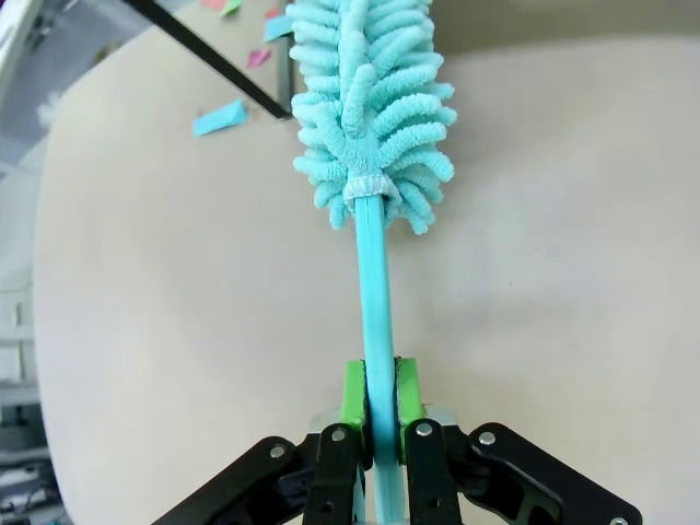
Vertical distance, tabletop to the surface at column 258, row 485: 15.1 cm
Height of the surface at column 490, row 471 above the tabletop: 13.0 cm
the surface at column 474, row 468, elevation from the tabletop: 12.8 cm
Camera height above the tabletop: 23.1 cm
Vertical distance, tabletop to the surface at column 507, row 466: 13.3 cm
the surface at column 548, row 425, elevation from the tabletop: 0.0 cm
